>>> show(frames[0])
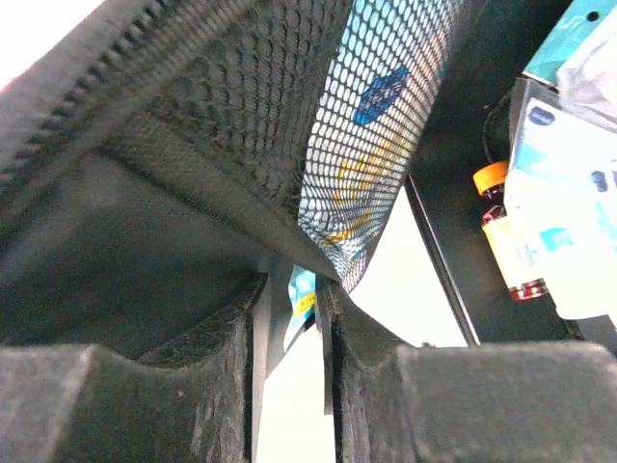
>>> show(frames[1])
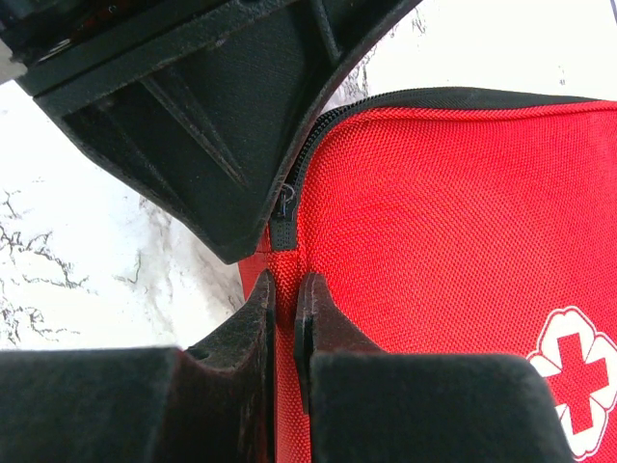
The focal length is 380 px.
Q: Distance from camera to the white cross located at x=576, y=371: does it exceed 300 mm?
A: No.
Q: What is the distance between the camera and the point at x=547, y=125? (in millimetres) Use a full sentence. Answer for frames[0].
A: As far as I can tell, the point at x=547, y=125 is 211 mm from the camera.
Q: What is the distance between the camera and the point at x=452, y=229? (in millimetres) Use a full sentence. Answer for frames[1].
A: Seen from the camera, the point at x=452, y=229 lies at a depth of 170 mm.
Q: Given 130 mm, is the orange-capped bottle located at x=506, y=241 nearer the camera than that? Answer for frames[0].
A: No.
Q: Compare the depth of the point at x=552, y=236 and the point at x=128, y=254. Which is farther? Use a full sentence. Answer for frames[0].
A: From the camera's viewpoint, the farther of the point at x=552, y=236 and the point at x=128, y=254 is the point at x=552, y=236.
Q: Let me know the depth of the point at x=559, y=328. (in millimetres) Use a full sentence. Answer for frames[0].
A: Relative to the camera, the point at x=559, y=328 sits at a depth of 286 mm.
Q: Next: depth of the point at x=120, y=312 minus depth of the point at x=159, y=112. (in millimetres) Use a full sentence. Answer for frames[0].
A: Taking the point at x=159, y=112 as the reference, the point at x=120, y=312 is farther away by 21 mm.
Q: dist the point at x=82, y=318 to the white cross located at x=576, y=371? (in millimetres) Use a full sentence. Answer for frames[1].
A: The estimated distance from the white cross located at x=576, y=371 to the point at x=82, y=318 is 264 mm.
